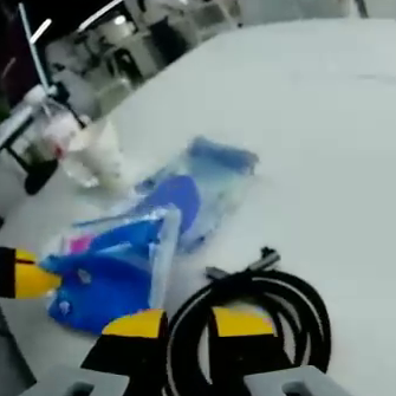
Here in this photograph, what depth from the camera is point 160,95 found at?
56.0cm

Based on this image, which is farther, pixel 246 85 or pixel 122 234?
pixel 246 85

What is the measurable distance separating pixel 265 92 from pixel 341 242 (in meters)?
0.29

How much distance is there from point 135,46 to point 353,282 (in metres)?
3.89

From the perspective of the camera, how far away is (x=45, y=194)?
43.3 cm

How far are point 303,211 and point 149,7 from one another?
3697 mm

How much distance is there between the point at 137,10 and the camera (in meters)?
2.92

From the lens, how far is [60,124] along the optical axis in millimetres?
305

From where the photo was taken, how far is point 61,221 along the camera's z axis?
33.8 cm

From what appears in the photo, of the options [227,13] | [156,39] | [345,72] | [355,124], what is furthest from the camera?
[156,39]

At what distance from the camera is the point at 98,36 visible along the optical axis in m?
3.25

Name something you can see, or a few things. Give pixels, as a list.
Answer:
- coiled black cable [317,332]

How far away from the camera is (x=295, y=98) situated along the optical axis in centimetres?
33.6

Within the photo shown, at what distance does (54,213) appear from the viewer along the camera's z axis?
365 millimetres

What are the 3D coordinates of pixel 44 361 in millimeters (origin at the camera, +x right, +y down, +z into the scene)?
(-152, 167, 178)

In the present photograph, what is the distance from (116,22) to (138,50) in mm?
704

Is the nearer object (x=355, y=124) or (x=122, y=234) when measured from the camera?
(x=122, y=234)

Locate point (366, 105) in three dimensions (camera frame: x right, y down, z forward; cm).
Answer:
(22.9, -12.3, 26.7)
